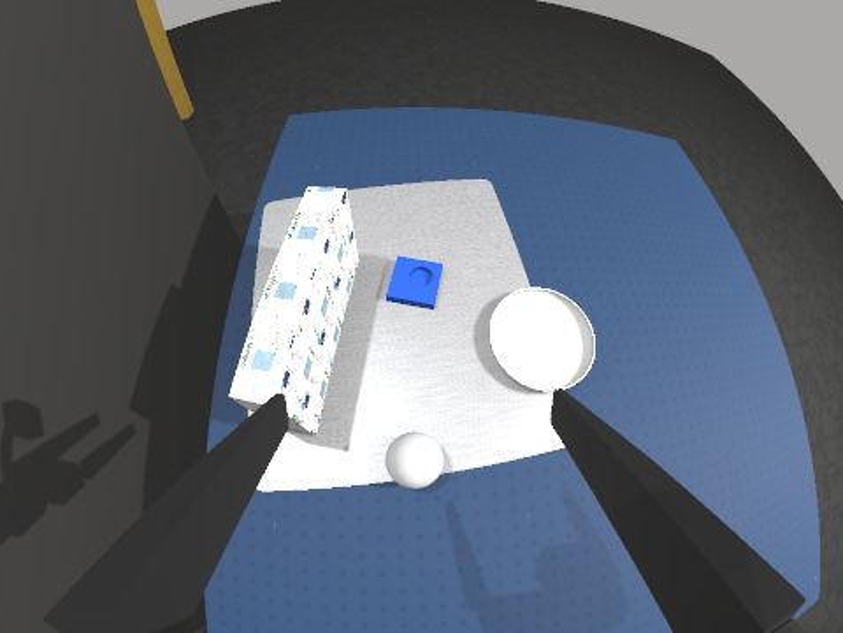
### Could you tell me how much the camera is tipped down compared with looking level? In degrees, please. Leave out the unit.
62

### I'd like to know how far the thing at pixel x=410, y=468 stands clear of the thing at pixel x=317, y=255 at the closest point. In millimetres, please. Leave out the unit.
81

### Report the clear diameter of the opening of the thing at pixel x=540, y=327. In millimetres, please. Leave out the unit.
132

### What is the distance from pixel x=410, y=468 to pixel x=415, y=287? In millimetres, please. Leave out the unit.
221

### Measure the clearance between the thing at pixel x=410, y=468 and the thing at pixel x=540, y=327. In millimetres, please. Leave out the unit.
113

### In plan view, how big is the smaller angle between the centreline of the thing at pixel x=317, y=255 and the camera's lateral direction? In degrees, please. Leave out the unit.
82

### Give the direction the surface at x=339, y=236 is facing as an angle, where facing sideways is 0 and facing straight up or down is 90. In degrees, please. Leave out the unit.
0

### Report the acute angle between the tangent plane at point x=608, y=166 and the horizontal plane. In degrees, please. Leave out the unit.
0

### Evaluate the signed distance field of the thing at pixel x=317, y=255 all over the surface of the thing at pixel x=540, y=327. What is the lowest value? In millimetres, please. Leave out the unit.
175

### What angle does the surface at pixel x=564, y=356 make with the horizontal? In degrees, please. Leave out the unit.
0

